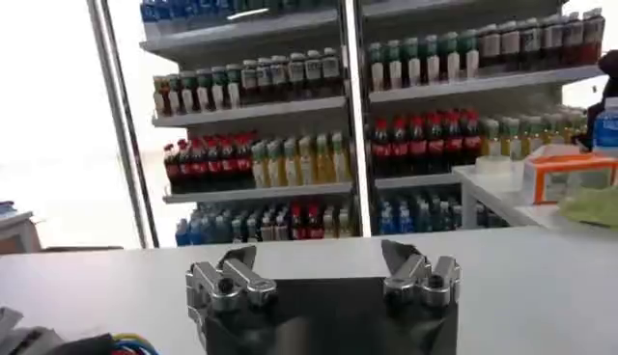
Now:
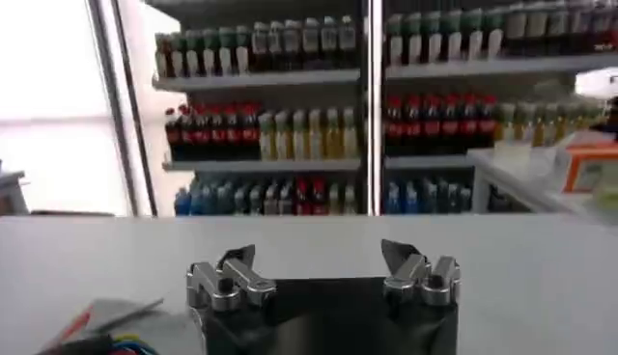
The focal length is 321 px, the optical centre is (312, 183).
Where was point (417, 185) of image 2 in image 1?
[410, 204]
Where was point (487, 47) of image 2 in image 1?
[465, 67]
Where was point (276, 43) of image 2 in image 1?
[264, 78]
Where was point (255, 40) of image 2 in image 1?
[244, 76]
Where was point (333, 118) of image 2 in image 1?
[322, 143]
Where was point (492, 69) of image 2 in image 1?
[472, 88]
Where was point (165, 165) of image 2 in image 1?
[165, 198]
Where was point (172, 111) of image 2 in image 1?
[171, 146]
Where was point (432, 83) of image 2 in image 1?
[418, 104]
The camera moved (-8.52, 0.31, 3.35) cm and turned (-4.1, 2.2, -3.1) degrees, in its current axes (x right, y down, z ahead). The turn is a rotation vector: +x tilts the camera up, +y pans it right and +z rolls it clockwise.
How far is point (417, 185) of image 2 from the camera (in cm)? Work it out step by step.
In image 1: (410, 204)
Lens distortion: small
Corrected for the turn = (410, 204) rotated by (4.1, -2.2, 3.1) degrees = (396, 186)
Shift in x = 396 - 417 = -21 px
Pixels from centre = 396 - 312 = 84 px
Depth = (focal length · move right - pixels from centre · move ahead) / shift = (321 · (-8.52) - 84 · 3.35) / (-21) = (-2734.92 - 281.4) / (-21) = -3016.32 / (-21) = 143.6 cm
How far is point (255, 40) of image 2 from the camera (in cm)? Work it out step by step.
In image 1: (244, 76)
Lens distortion: small
Corrected for the turn = (244, 76) rotated by (4.1, -2.2, 3.1) degrees = (236, 45)
Shift in x = 236 - 255 = -19 px
Pixels from centre = 236 - 312 = -76 px
Depth = (focal length · move right - pixels from centre · move ahead) / shift = (321 · (-8.52) - (-76) · 3.35) / (-19) = (-2734.92 - (-254.6)) / (-19) = -2480.32 / (-19) = 130.5 cm
